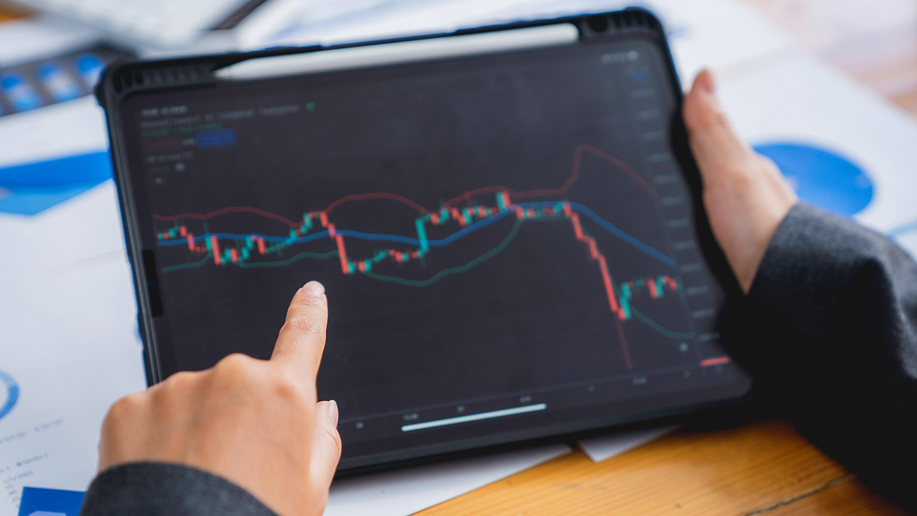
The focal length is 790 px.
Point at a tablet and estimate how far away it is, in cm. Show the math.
Location: (433, 226)
Edges: (116, 175), (731, 276)
Span in the image = sqrt((731 - 116)^2 + (276 - 175)^2) = 623 px
Actual span ≈ 26.0 cm
Depth = focal length * actual span / span in the image = 790 * 26.0 / 623 = 33.0 cm
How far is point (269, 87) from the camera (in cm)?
33.8
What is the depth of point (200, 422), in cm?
23.6
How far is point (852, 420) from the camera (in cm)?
31.2
